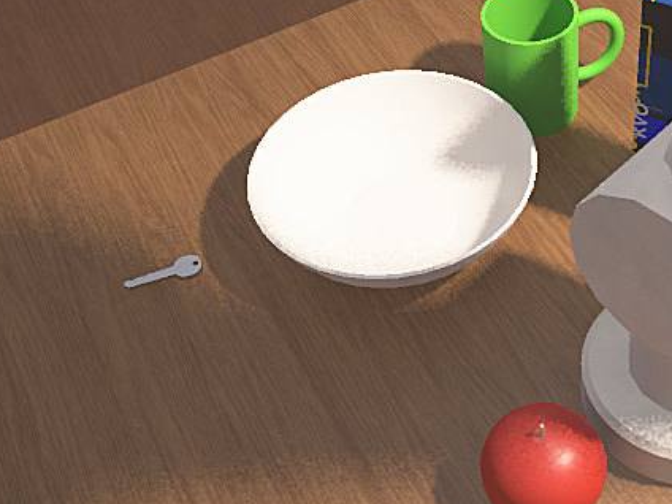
[request] What depth would a depth sensor at the camera report for the bowl at (392, 178)?
1: 30 in
2: 19 in
[reply] 1
[request] How far off is the key at (179, 270) from whoever took this picture?
1: 141 in
2: 13 in
3: 64 in
4: 29 in
[reply] 4
[request] The surface at (236, 34) or the mug at (544, 64), farther from camera?
1: the surface at (236, 34)
2: the mug at (544, 64)
[reply] 1
